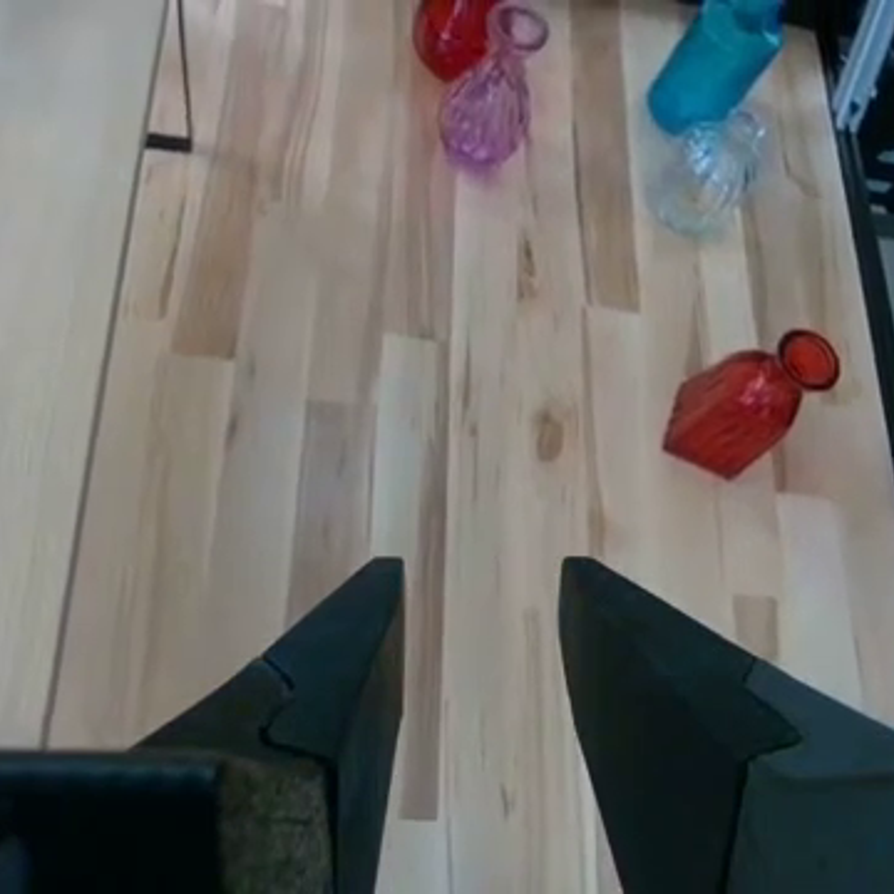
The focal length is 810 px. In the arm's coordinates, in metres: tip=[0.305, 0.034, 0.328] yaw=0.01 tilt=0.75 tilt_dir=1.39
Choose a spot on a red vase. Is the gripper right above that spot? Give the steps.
Red vase: at (738, 401)
Going straight down, the gripper lands at: (333, 734)
Offset right in the picture ~ 0.226 m
Offset up in the picture ~ 0.182 m
Picture right, in the arm's axes = (cos(yaw), sin(yaw)) = (cos(0.01), sin(0.01)) = (1.000, 0.010)
Picture up, in the arm's axes = (-sin(yaw), cos(yaw)) = (-0.010, 1.000)
Move = offset right * picture right + offset up * picture up = 0.226 * (1.000, 0.010) + 0.182 * (-0.010, 1.000) = (0.224, 0.184) m
New position = tip + move = (0.305, 0.034) + (0.224, 0.184) = (0.529, 0.218) m
Distance to move = sqrt(0.224**2 + 0.184**2) = 0.290 m
Lined up (within 0.02 m)? 0.290 >= 0.02, so no
